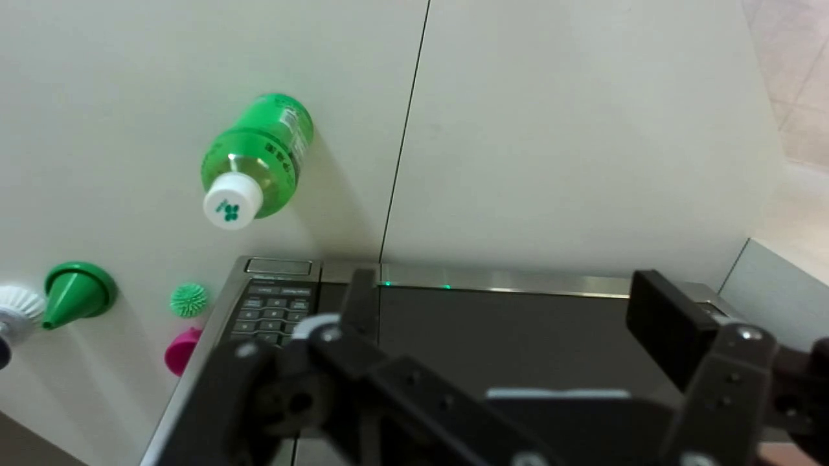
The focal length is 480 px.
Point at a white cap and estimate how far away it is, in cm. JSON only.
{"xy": [231, 204], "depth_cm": 28.6}
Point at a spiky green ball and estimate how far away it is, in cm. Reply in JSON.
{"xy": [188, 299], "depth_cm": 52.5}
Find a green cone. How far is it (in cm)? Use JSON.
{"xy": [79, 283], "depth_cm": 50.1}
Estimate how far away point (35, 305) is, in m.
0.52
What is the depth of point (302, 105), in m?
0.46
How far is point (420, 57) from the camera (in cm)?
45.4
